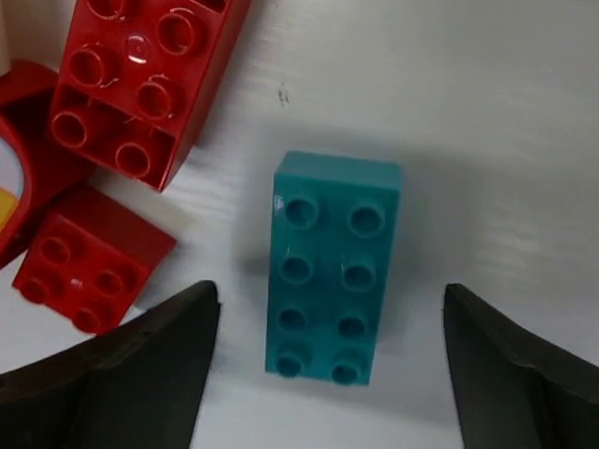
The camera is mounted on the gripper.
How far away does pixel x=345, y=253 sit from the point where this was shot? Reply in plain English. The estimated depth of pixel x=345, y=253 from the camera is 13.0 cm.
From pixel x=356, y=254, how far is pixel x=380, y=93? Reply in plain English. The straight-line distance between pixel x=356, y=254 and pixel x=380, y=93 is 4.2 cm.
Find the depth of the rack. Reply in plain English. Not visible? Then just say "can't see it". can't see it
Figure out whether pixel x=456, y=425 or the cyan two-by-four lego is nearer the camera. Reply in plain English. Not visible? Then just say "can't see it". Looking at the cyan two-by-four lego and pixel x=456, y=425, the camera sits closer to the cyan two-by-four lego.
